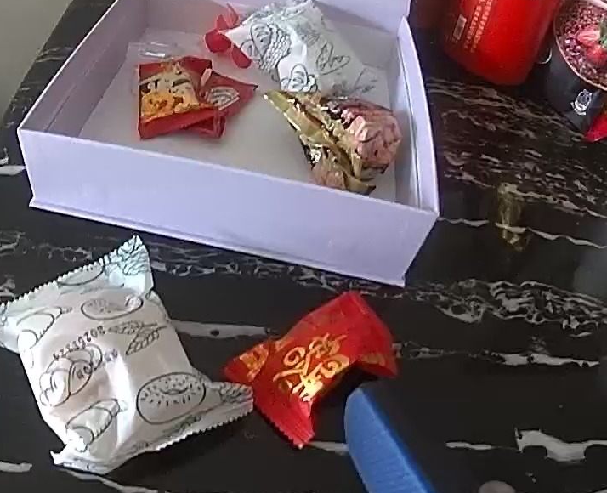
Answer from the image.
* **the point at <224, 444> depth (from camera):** 224 mm
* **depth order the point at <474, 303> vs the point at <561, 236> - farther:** the point at <561, 236>
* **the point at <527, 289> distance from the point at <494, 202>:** 73 mm
